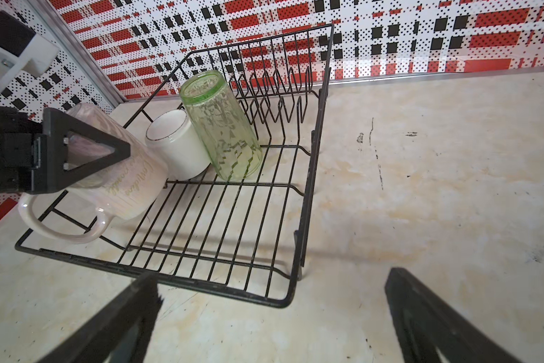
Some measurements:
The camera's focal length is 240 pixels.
the pale pink mug at x=120, y=174 left-right offset:
left: 17.7 centimetres
tool tip to the dish rack at x=223, y=227:
27.0 centimetres
TCP to the pale pink mug at x=120, y=174 along tool axis:
18.0 centimetres
